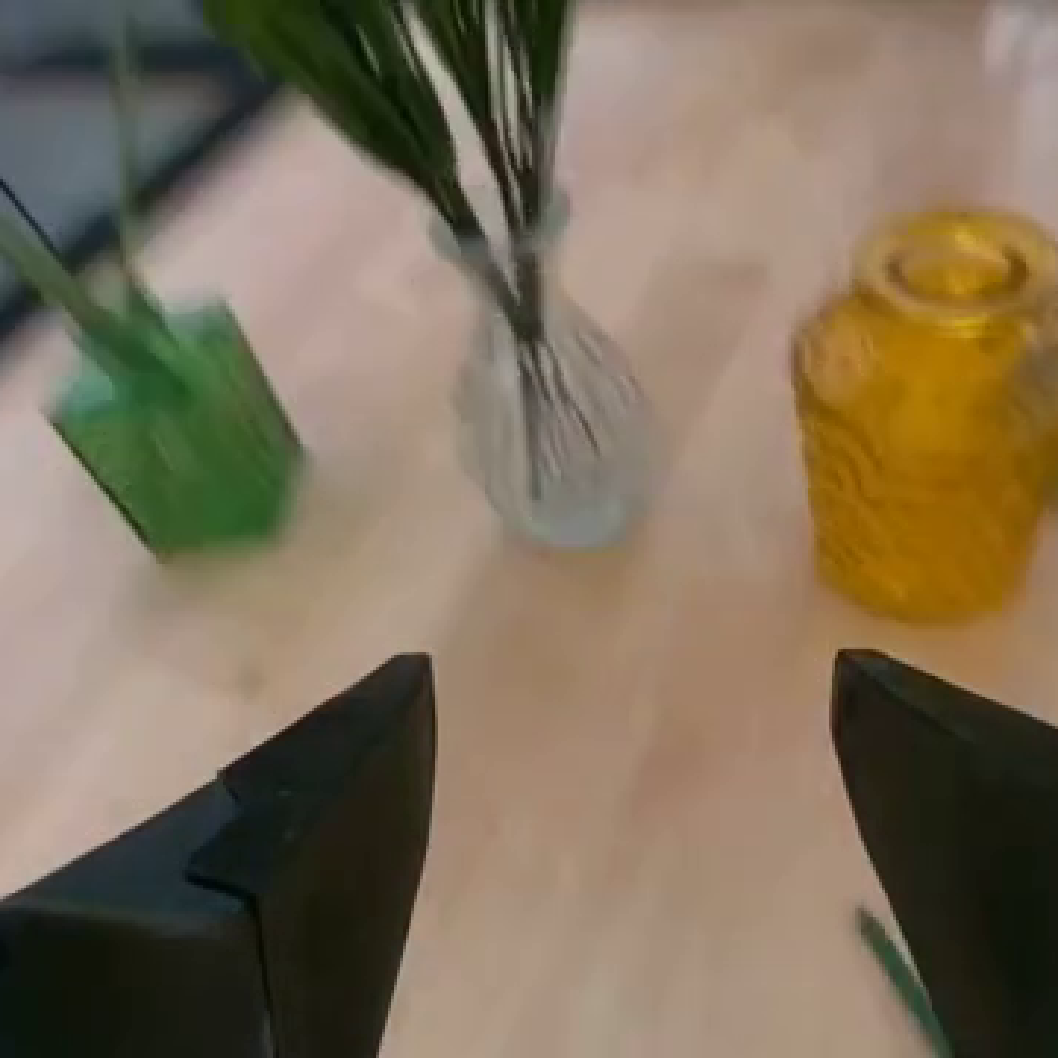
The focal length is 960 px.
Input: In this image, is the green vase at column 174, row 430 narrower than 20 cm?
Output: Yes.
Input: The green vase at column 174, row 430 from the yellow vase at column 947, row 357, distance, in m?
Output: Roughly 0.226 m.
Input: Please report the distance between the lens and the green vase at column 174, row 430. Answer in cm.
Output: Roughly 30.3 cm.
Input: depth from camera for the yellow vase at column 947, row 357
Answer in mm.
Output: Roughly 212 mm.
